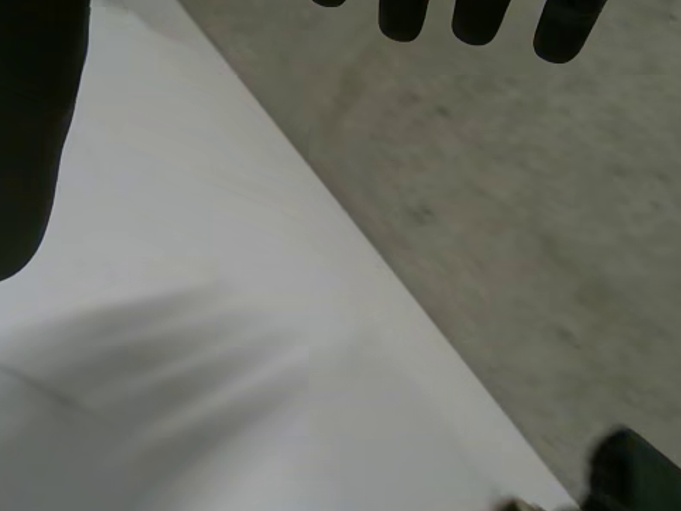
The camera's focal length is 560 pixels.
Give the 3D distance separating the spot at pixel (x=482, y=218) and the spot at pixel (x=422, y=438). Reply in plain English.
That's roughly 29.3 cm.
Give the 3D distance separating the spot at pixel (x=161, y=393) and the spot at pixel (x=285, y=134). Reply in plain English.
That's roughly 51.4 cm.
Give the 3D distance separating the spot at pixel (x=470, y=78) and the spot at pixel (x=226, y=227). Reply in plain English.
That's roughly 36.8 cm.
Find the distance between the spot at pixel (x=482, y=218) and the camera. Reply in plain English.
64.5 cm from the camera.
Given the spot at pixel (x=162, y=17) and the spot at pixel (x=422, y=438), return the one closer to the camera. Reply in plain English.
Looks like the spot at pixel (x=422, y=438).
